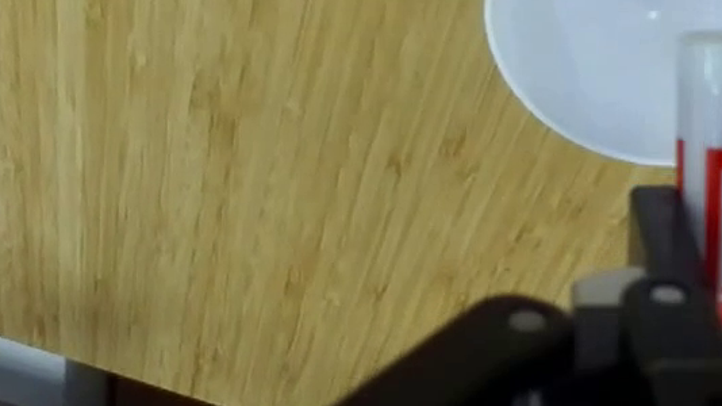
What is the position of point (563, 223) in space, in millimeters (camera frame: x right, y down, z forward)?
(74, 8, 359)

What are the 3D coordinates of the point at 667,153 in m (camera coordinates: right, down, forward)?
(0.068, -0.011, 0.214)

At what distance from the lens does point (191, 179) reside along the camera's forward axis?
1.292 feet

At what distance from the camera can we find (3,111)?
392mm

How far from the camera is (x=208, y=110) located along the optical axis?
36.5cm

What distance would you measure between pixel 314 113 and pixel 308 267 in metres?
0.084

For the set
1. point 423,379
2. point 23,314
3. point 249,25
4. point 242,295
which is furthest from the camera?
point 23,314

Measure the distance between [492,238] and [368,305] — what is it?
73 millimetres

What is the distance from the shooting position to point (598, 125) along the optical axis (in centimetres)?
21.7

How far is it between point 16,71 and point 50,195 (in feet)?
0.208

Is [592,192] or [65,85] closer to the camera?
[592,192]

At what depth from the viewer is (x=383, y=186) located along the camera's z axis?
1.212ft

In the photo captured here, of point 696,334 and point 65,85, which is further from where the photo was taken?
point 65,85

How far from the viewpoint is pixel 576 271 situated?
14.77 inches

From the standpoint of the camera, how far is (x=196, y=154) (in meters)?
0.383

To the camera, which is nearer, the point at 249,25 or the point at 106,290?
the point at 249,25

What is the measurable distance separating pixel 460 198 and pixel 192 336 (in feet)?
0.542

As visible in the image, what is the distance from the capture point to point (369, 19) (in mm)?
317

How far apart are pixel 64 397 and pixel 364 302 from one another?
1.154 ft

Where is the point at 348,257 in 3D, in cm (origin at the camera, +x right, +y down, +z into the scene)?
(-0.4, 2.1, 40.4)

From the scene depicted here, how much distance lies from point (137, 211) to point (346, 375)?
12.0 cm

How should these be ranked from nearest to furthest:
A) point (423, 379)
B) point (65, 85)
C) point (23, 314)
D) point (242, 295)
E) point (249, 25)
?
point (423, 379) < point (249, 25) < point (65, 85) < point (242, 295) < point (23, 314)

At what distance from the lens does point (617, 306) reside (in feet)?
0.414
